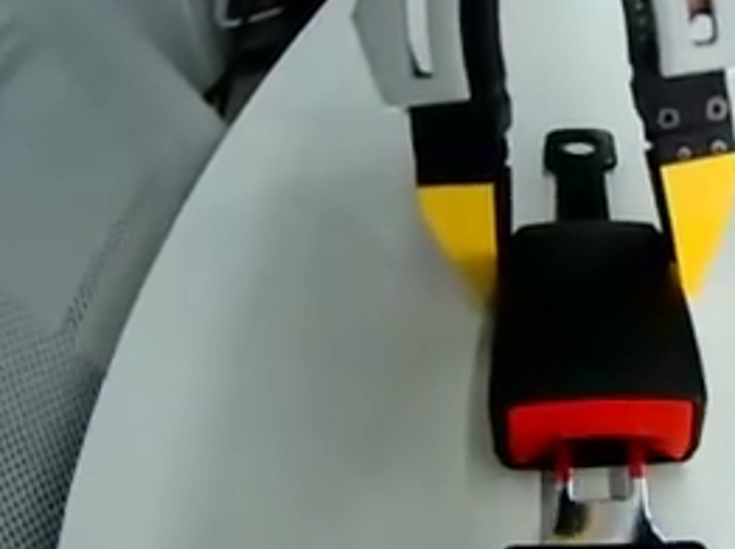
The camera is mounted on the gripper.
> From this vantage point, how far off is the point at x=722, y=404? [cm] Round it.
Depth: 14 centimetres.
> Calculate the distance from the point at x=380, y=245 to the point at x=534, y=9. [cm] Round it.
My estimate is 23 centimetres.
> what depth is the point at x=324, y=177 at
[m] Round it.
It's 0.26 metres away.
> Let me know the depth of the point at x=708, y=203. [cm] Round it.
It's 13 centimetres away.
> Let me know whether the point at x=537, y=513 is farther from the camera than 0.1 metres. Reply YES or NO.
YES.
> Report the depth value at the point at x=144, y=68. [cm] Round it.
Its depth is about 30 centimetres.
